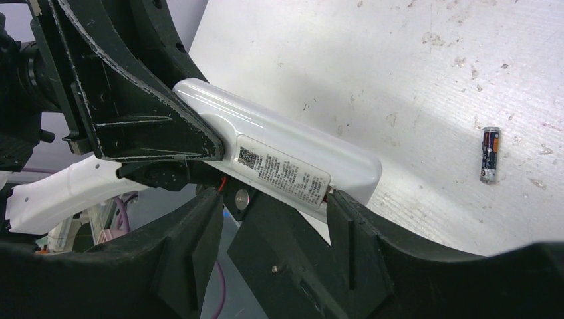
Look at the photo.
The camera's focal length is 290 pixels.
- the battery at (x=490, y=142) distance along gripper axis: 6.7 centimeters
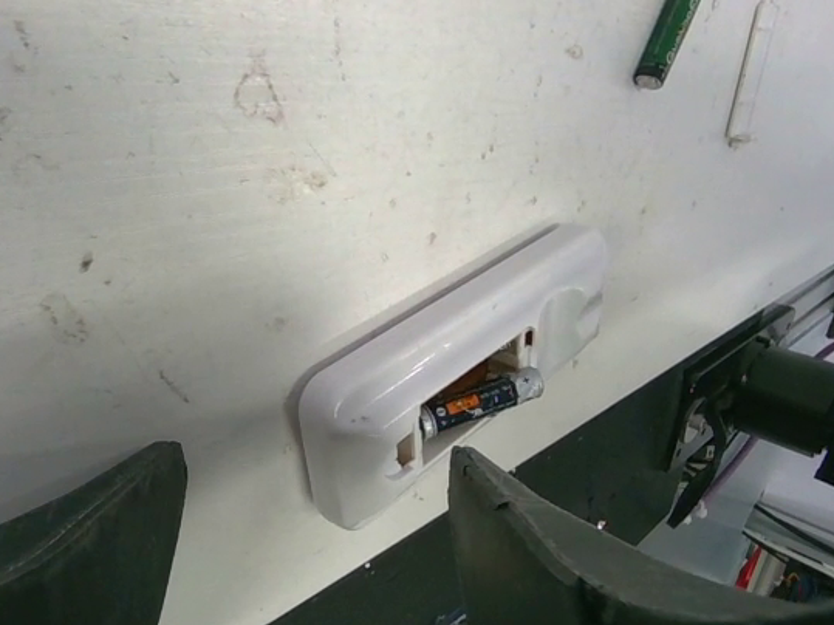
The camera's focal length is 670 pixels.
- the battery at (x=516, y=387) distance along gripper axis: 4.6 centimeters
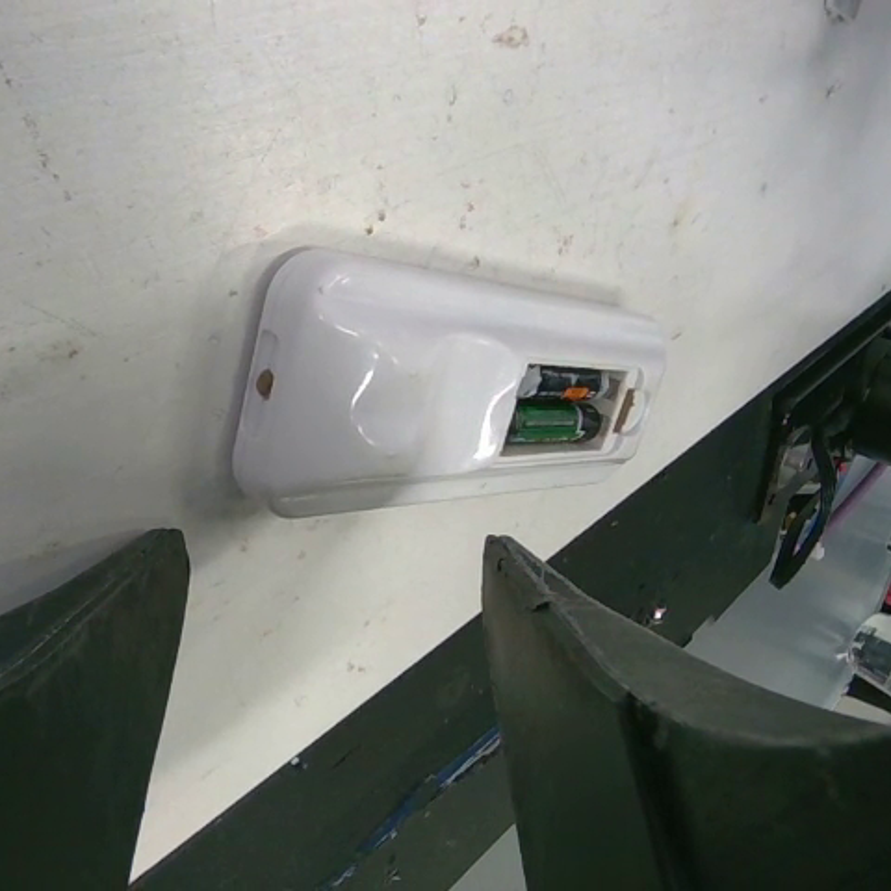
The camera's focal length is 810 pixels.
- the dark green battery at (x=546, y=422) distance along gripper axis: 4.6 centimeters
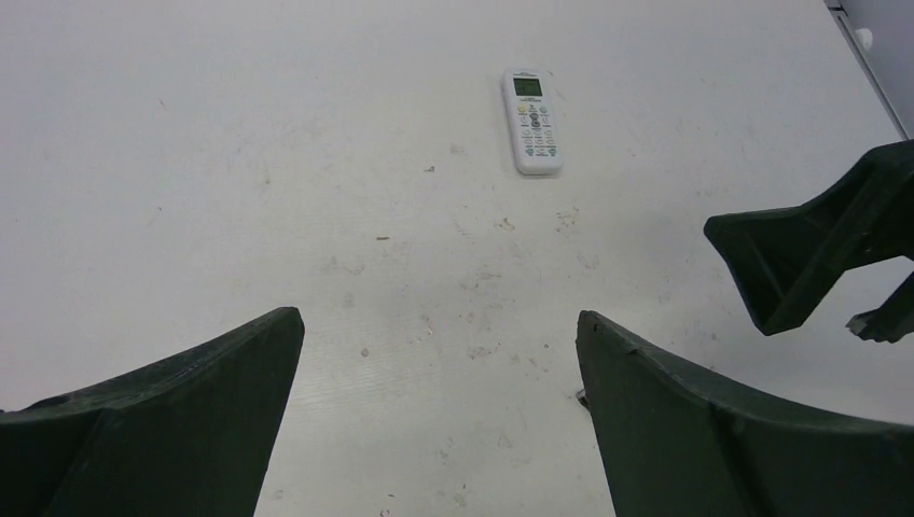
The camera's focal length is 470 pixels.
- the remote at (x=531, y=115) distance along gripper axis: 36.2 centimeters
